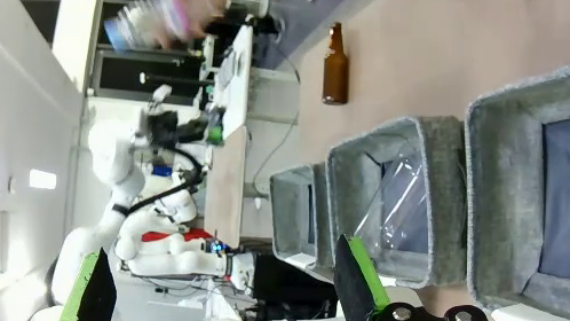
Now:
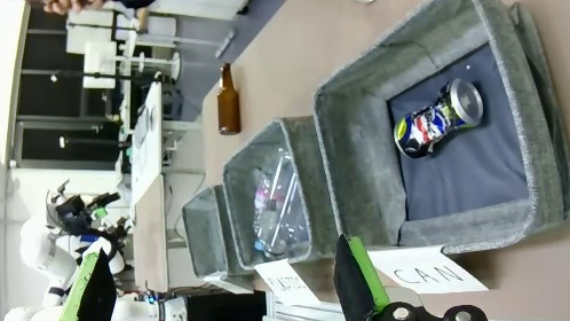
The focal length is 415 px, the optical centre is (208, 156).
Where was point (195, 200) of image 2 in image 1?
[286, 172]
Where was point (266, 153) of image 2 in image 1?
[382, 142]
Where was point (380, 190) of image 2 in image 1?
[518, 230]
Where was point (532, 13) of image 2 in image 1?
out of view
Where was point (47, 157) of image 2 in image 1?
[125, 88]
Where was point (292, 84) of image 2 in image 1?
[419, 66]
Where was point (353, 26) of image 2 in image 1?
[507, 19]
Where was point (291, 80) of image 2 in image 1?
[418, 61]
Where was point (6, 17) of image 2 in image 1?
out of view
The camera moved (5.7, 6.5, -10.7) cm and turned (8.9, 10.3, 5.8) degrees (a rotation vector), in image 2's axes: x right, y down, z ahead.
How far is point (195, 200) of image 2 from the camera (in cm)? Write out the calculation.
In image 1: (286, 172)
Lens distortion: small
With the camera's turn undone = (286, 172) rotated by (-8.9, -10.3, -5.8) degrees = (216, 232)
Disparity in y = 232 - 200 = 32 px
Pixels from centre = 232 - 156 = 76 px
Depth = (focal length × move down - pixels from centre × move ahead) / disparity = (415 × 6.5 - 76 × (-10.7)) / 32 = (2697.5 - (-813.2)) / 32 = 3510.7 / 32 = 109.7 cm
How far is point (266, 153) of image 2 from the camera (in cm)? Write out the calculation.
In image 1: (382, 142)
Lens distortion: too large to triangulate
Depth ≈ 79.0 cm
